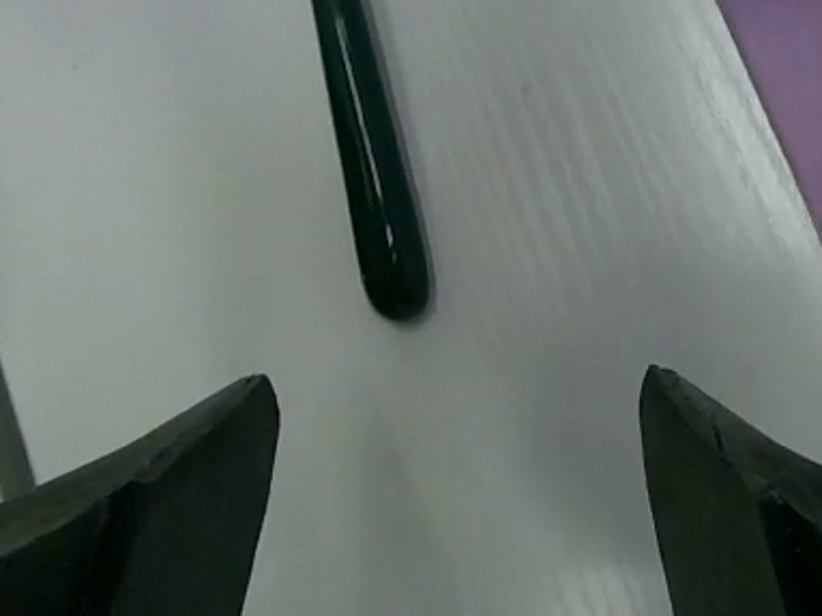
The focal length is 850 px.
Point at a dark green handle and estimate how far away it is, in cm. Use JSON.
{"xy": [389, 243], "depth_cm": 18.8}
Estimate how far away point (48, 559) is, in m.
0.075
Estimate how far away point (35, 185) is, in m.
0.230
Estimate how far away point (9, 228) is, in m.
0.233
